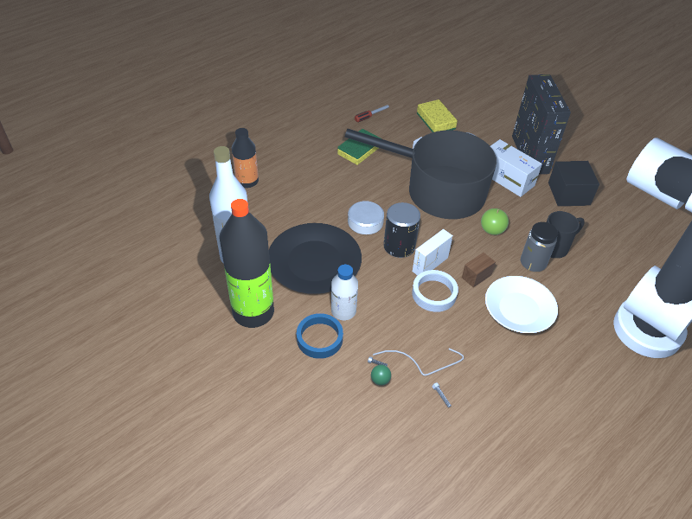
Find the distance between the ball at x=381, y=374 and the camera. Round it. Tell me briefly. Somewhere near 4ft.
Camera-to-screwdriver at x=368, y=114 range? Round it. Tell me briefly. 6ft, roughly.
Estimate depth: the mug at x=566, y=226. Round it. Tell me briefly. About 5ft from the camera.
